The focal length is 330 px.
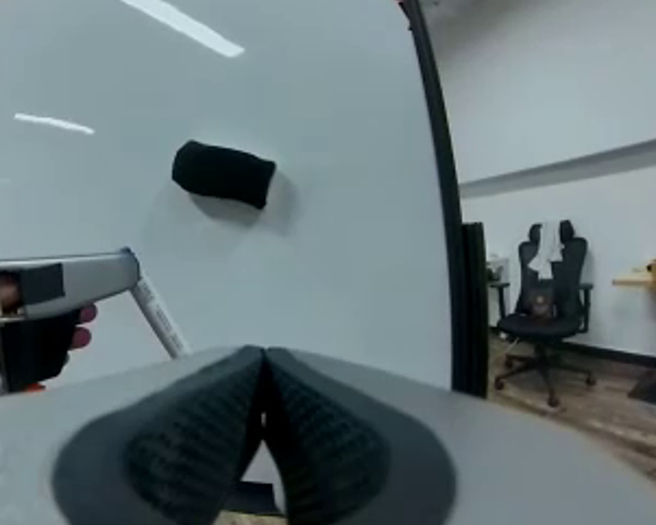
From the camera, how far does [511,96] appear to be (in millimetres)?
2388

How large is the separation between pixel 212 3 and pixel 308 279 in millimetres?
392

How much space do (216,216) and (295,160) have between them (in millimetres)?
114

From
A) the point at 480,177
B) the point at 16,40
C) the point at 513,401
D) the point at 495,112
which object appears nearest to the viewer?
the point at 16,40

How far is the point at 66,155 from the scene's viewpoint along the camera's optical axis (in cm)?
36.2

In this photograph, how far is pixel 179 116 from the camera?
0.356m

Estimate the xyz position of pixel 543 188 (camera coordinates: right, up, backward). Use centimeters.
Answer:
(172.0, 50.3, -240.7)

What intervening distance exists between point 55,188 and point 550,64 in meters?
2.987

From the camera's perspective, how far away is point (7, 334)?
0.485 feet

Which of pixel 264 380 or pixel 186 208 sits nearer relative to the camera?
pixel 264 380

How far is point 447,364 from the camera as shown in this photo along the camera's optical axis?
1.258 feet

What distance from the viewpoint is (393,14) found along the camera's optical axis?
0.340 m

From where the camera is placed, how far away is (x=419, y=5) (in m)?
0.338

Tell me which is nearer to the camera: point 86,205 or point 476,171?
point 86,205

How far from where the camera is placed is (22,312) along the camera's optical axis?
0.135 meters

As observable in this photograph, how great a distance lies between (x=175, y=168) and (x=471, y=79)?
3.196 m

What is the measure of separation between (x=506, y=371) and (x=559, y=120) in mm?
1854

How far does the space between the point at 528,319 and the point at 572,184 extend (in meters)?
1.021

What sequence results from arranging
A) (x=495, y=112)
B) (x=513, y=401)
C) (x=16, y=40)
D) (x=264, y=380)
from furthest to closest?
1. (x=495, y=112)
2. (x=513, y=401)
3. (x=16, y=40)
4. (x=264, y=380)

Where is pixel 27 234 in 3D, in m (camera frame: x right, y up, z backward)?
(-0.449, 0.019, -0.375)

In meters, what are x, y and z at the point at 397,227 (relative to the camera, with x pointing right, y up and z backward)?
(0.078, 0.037, -0.368)

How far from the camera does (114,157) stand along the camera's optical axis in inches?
14.25

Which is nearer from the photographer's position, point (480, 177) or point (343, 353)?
point (343, 353)
